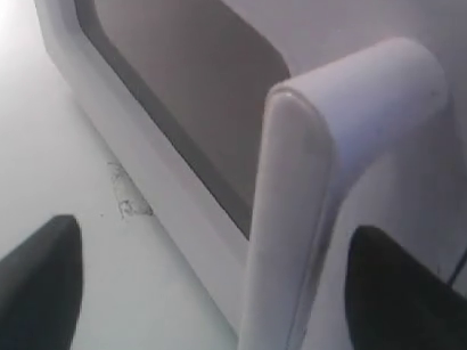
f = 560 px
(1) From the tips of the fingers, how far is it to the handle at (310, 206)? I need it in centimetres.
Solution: ~2.6 centimeters
